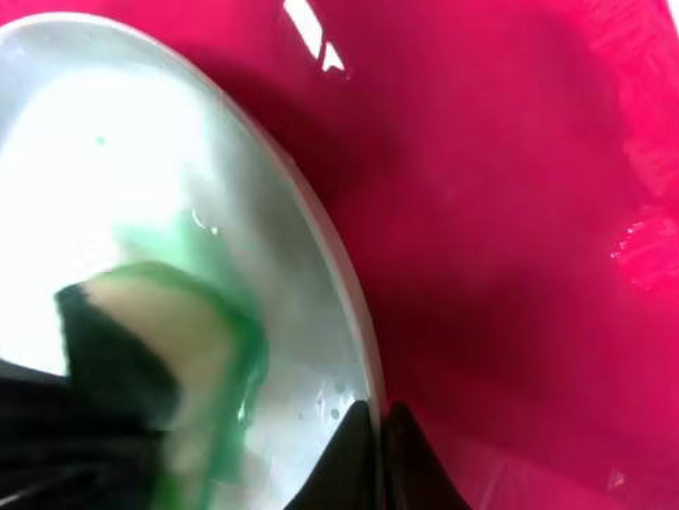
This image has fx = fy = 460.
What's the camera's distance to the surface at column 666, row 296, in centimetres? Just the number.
7.6
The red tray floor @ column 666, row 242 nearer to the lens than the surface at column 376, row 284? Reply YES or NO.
YES.
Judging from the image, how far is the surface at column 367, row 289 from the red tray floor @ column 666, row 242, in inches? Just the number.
2.3
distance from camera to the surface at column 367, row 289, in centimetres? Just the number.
10.4
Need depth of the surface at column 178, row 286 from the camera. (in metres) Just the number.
0.115
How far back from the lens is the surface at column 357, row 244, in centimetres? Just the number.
10.5
